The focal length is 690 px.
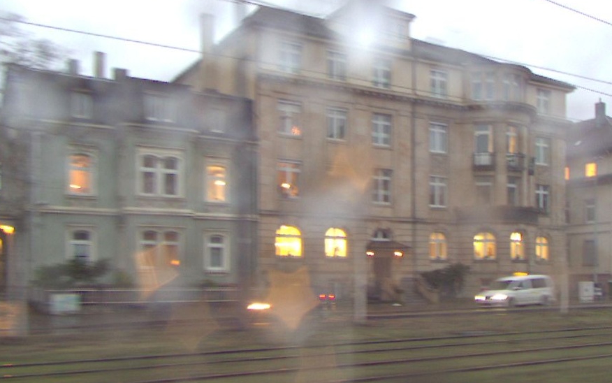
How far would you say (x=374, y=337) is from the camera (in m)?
15.1

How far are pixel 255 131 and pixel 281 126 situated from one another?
1965 mm

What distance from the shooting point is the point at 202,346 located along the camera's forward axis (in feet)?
44.4

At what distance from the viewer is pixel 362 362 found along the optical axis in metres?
11.1

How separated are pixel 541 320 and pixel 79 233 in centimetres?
2548

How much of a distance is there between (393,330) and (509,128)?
37441mm

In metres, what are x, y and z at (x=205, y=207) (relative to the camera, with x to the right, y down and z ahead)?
(-5.83, 0.89, 40.02)

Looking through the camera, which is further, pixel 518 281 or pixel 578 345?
pixel 518 281

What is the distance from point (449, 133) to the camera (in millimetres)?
50392

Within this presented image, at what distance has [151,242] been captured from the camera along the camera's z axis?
37.3m

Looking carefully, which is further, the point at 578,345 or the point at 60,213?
the point at 60,213

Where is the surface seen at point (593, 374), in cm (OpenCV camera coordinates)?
(410, 250, 963)

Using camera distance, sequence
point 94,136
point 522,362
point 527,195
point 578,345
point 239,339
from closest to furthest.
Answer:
1. point 522,362
2. point 578,345
3. point 239,339
4. point 94,136
5. point 527,195

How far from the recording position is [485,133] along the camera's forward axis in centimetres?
5084

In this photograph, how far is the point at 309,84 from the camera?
13.5 feet

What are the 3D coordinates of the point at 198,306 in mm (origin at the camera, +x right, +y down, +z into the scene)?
(-5566, 5708, 35166)

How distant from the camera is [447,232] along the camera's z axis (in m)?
49.4

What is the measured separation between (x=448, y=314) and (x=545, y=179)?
36.6 meters

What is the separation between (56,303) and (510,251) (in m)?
31.7

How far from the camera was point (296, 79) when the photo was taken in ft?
13.5

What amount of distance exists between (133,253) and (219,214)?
239 inches

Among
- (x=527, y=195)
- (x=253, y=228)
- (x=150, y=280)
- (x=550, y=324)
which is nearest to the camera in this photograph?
(x=550, y=324)

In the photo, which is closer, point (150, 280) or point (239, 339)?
point (239, 339)
